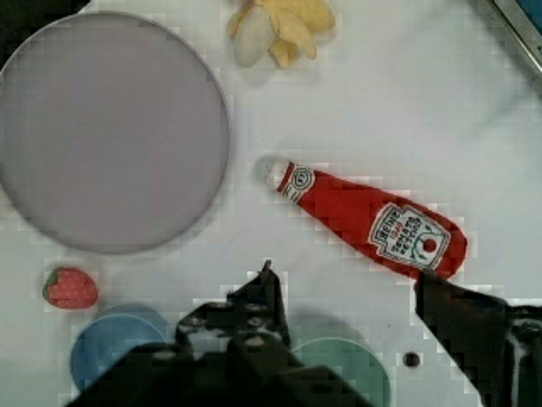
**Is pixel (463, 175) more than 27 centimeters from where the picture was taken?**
Yes.

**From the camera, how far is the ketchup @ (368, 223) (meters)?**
Around 0.554 meters.

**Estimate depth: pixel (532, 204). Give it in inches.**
Around 22.9 inches.

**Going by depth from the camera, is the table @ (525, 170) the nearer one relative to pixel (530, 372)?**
No.

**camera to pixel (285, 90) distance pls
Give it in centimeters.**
Around 56.5 centimeters.

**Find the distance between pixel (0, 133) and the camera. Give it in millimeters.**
Around 528 millimeters.

